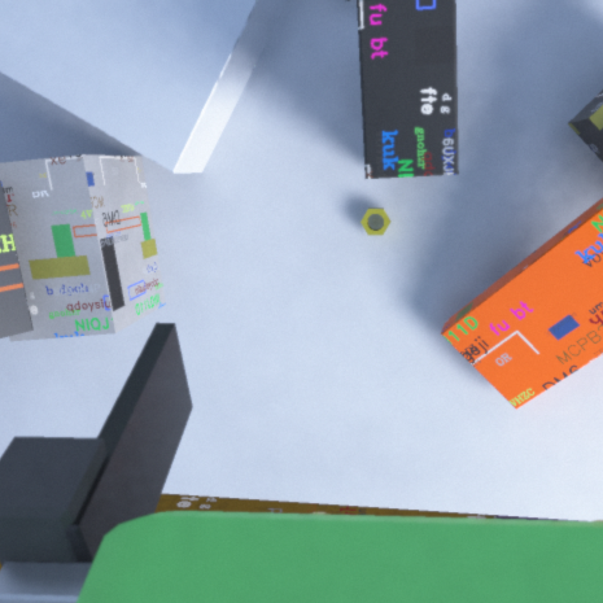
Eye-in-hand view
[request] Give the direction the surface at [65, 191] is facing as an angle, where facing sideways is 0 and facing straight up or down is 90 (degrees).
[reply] Roughly 90°
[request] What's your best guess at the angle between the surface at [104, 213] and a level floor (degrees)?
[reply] Roughly 90°
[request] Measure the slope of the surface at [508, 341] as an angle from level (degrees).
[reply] Roughly 19°
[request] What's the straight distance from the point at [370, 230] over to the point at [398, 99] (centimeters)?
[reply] Roughly 7.9 cm
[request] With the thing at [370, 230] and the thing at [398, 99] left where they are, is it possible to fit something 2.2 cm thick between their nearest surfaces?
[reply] No
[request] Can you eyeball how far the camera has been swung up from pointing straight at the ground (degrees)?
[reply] Roughly 15°
